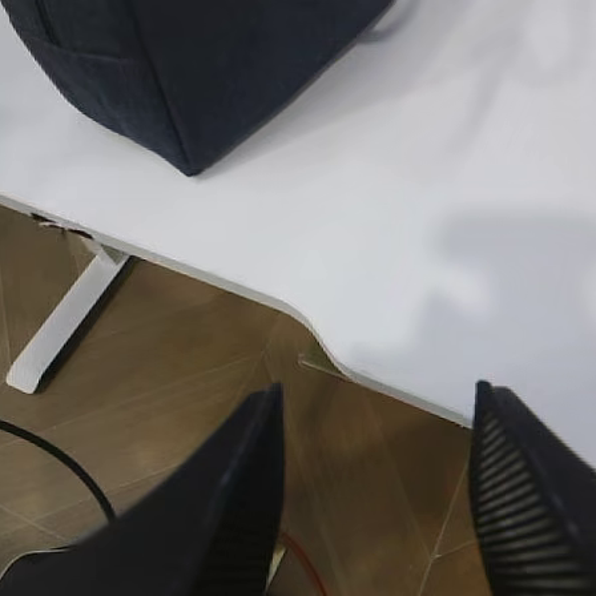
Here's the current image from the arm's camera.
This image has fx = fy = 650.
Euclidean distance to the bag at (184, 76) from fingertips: 32 cm
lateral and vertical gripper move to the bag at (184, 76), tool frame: 10 cm left / 3 cm up
